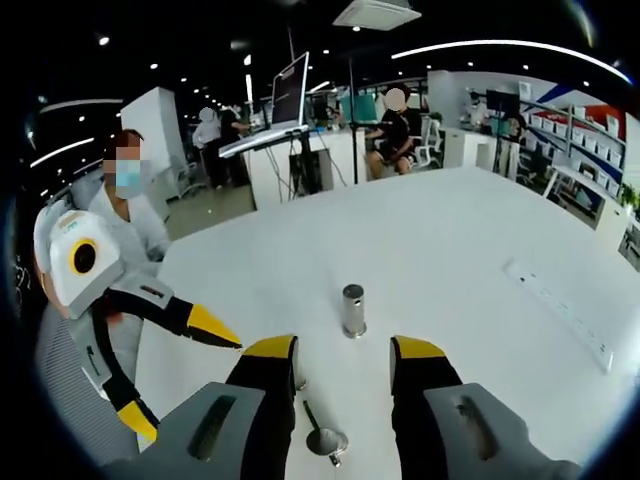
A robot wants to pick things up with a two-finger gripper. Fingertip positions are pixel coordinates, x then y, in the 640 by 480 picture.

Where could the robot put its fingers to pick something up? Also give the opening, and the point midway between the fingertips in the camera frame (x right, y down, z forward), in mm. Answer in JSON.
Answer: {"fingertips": [[332, 313], [374, 311]], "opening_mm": 41, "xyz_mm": [20, 67, 199]}

